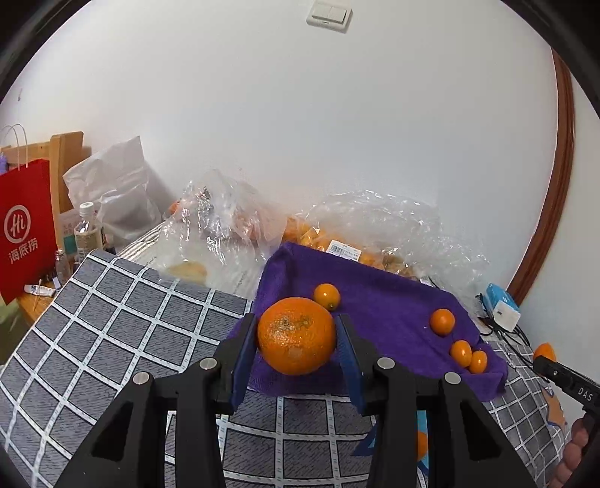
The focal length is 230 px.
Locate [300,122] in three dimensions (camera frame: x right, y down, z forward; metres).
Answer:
(0.008, -0.276, 0.404)

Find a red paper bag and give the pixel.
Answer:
(24, 229)

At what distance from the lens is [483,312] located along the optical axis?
41.2 cm

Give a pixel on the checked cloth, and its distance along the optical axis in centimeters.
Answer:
[124,319], 16.8 centimeters

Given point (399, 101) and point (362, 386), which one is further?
point (399, 101)

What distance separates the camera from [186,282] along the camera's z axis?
0.235 meters

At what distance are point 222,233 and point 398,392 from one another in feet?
0.972

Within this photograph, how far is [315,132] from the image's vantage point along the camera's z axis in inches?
16.18

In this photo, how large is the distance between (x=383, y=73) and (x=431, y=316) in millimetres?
481

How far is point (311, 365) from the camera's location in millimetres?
99

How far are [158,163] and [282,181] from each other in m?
0.319

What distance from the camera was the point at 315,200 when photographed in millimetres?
470

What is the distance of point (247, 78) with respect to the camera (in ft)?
1.191

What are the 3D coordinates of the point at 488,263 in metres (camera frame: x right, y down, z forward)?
(0.421, 0.006, 0.375)

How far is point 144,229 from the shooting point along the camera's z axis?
425 mm

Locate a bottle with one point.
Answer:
(87, 229)

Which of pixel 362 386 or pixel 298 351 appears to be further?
pixel 298 351

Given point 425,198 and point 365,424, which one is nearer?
point 365,424

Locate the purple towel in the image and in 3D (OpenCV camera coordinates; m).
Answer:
(383, 312), at (0.124, 0.074, 0.309)

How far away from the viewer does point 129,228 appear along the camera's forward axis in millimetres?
390

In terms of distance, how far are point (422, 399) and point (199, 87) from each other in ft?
1.936
